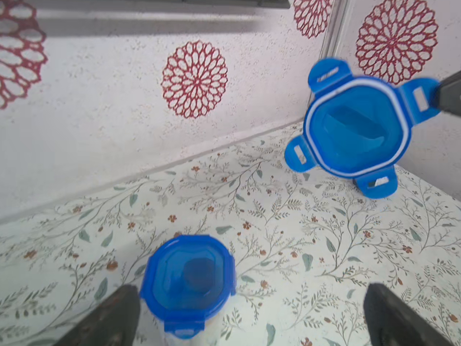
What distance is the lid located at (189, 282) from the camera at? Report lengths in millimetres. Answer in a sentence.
It's 230 millimetres away.
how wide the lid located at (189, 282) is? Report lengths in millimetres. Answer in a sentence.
I'd estimate 85 millimetres.
